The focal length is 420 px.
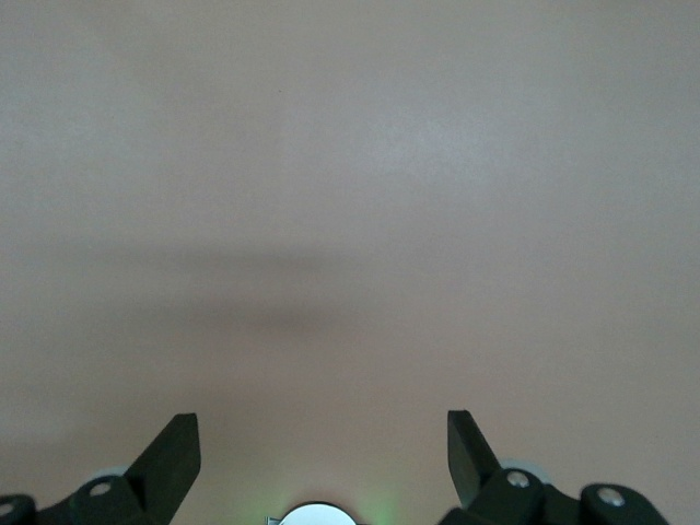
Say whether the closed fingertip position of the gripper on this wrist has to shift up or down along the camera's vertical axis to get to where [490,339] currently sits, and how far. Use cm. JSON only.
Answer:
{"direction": "down", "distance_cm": 5.8}

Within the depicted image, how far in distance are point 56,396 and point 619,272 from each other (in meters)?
0.912

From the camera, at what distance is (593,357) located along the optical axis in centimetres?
65.9

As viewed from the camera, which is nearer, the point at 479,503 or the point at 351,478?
the point at 479,503

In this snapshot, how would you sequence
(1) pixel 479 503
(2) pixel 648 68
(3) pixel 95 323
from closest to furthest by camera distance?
(1) pixel 479 503, (2) pixel 648 68, (3) pixel 95 323

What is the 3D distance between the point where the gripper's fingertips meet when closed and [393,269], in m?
0.486

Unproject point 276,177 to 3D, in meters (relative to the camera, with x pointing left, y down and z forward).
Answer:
(0.112, -0.126, 0.619)

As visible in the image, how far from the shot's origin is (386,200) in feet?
2.047

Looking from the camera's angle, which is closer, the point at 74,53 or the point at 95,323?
the point at 74,53

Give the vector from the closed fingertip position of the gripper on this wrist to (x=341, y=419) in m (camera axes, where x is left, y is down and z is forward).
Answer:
(0.007, 0.192, 0.522)

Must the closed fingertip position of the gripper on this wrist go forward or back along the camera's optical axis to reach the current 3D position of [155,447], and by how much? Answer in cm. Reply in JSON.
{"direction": "back", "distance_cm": 3.9}

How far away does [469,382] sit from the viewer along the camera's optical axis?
0.670 meters

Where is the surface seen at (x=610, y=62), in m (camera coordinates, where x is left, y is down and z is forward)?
(-0.361, -0.282, 0.586)

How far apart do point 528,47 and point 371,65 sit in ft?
0.723

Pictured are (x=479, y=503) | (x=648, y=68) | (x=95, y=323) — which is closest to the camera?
(x=479, y=503)

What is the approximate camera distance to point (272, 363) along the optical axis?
2.200ft

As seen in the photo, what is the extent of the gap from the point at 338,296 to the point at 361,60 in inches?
13.48

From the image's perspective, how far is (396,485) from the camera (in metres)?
0.706

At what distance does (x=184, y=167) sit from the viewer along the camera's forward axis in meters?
0.618

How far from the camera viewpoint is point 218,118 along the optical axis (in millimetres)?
606

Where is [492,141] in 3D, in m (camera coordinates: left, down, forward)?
(-0.201, -0.176, 0.607)

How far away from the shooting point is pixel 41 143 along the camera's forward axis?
61.4 cm

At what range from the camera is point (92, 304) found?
65.5 centimetres

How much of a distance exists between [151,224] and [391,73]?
41.5 cm

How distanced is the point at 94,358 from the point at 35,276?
155mm

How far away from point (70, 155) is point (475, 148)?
0.591m
